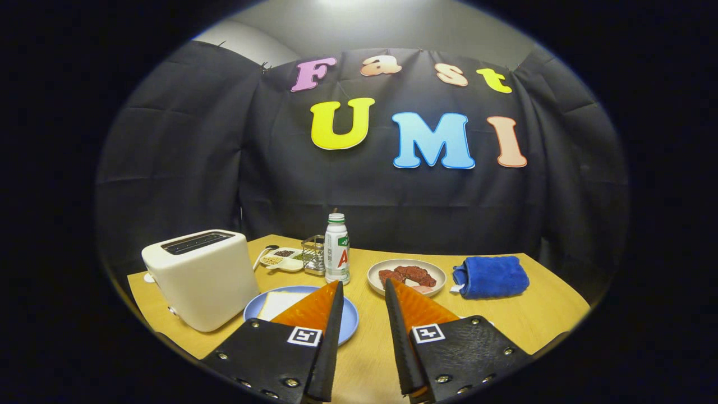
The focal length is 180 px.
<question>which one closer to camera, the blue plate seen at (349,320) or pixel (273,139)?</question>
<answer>The blue plate seen at (349,320)</answer>
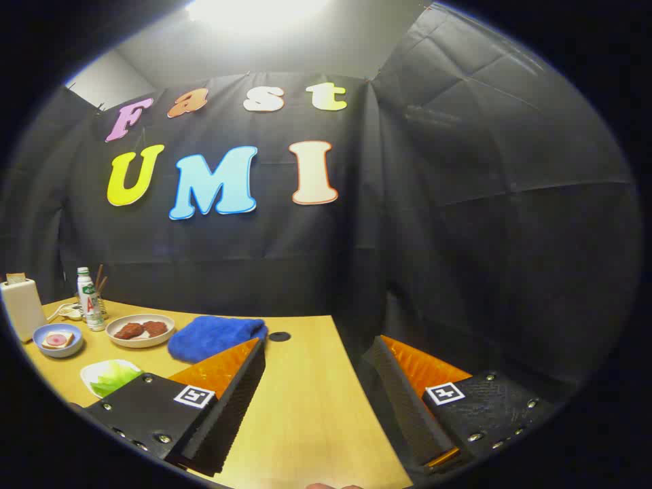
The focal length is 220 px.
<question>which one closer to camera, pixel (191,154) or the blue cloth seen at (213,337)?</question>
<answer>The blue cloth seen at (213,337)</answer>
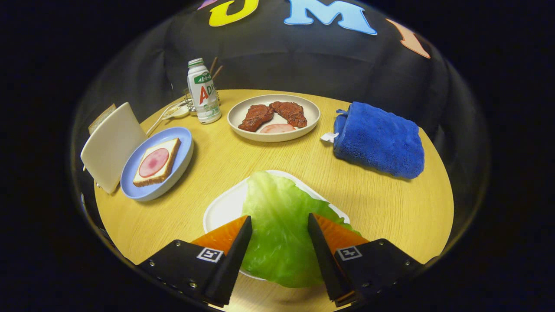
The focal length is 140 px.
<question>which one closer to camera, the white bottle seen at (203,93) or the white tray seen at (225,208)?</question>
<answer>The white tray</answer>
